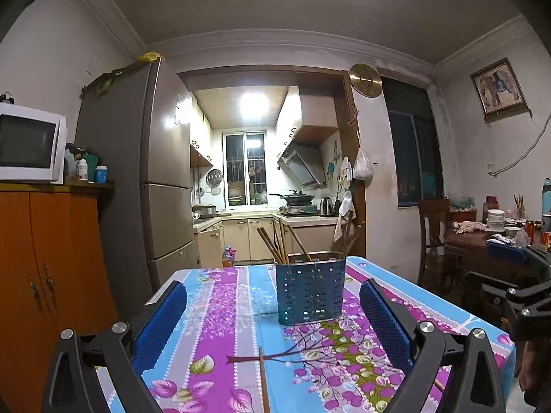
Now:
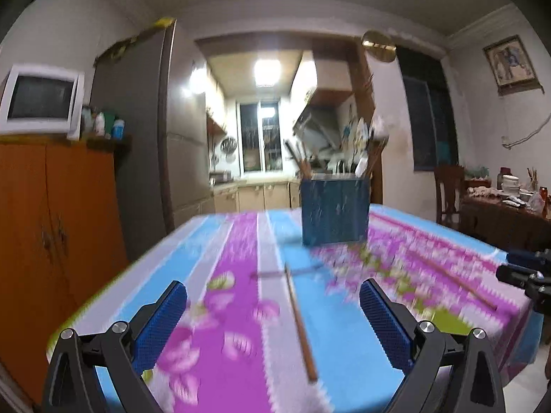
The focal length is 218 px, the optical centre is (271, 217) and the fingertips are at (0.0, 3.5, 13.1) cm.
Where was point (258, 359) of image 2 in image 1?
out of view
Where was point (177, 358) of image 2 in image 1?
out of view
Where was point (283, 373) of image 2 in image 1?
out of view
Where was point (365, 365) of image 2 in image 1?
out of view
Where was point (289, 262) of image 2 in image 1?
[264, 344]
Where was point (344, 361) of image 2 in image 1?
out of view
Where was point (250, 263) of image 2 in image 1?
[229, 341]
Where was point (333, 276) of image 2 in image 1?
[303, 361]
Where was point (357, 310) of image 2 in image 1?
[320, 404]
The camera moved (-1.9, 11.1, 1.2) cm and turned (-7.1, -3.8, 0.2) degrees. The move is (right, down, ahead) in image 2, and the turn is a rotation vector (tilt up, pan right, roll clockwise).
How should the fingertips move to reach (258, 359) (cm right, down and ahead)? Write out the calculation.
In image 1: out of view, so can't triangulate
Depth by eye ≈ 16.3 cm
Right of the camera ≈ -1.2 cm
Down from the camera ≈ 12.6 cm
Offset = (right, down, depth) − fingertips = (-1.2, 12.6, 16.3) − (0.0, 3.5, 13.1) = (-1.2, 9.1, 3.2) cm
Is that point where the fingertips would close? no
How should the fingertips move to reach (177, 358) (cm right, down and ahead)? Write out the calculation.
In image 1: out of view, so can't triangulate
Depth by eye ≈ 15.8 cm
Right of the camera ≈ -8.9 cm
Down from the camera ≈ 13.2 cm
Offset = (right, down, depth) − fingertips = (-8.9, 13.2, 15.8) − (0.0, 3.5, 13.1) = (-8.9, 9.7, 2.7) cm
Is that point where the fingertips would close? no
